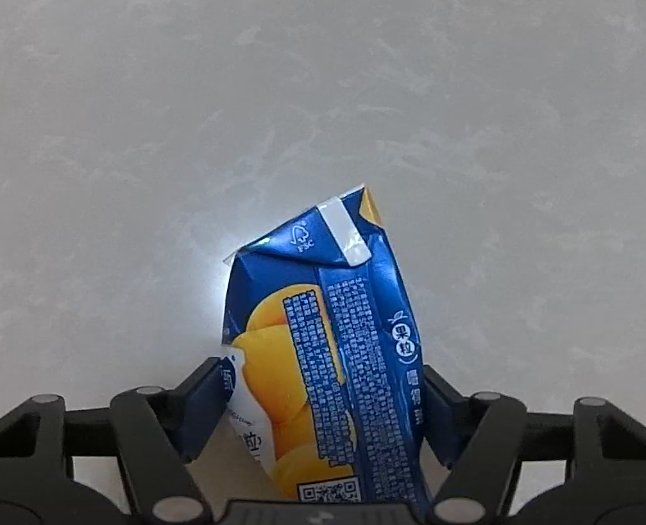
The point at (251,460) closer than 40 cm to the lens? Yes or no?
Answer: yes
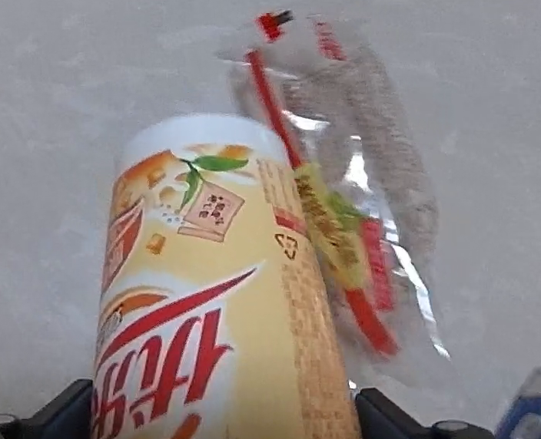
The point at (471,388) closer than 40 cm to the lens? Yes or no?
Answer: yes
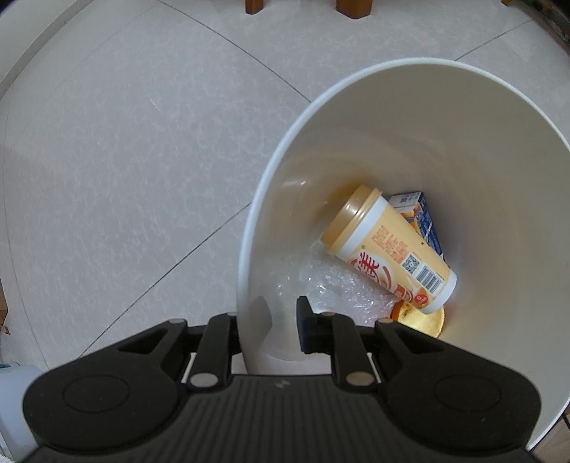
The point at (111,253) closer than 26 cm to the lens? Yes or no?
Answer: no
